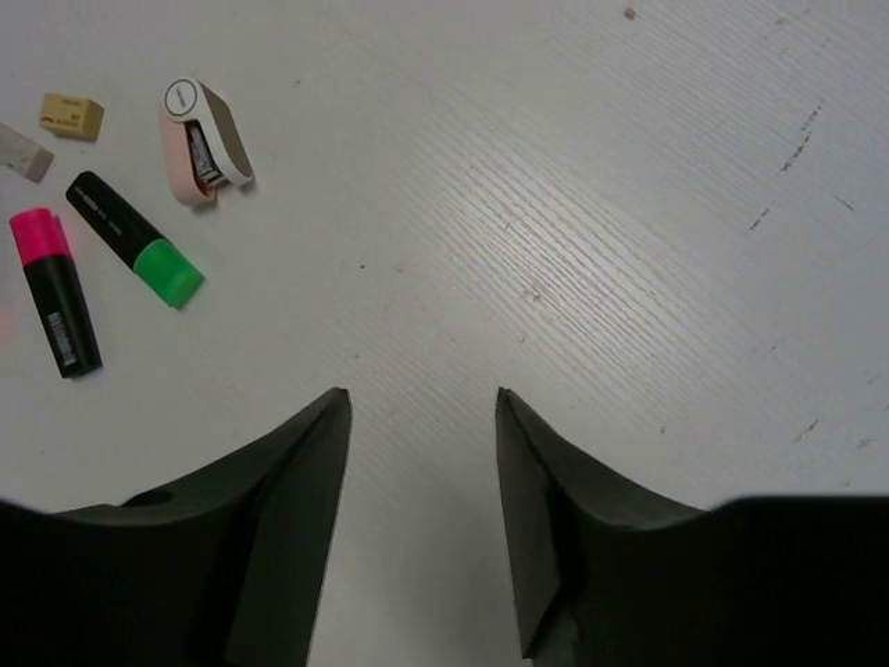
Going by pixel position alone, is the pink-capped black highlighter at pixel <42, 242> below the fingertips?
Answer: No.
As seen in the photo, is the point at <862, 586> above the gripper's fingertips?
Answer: No.
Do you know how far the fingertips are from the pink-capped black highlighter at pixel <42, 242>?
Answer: I'd put it at 12.1 inches.
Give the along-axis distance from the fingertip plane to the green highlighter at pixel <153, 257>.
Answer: Still 5.9 inches.
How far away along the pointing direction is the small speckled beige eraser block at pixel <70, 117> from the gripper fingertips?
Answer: Estimated 9.2 inches.
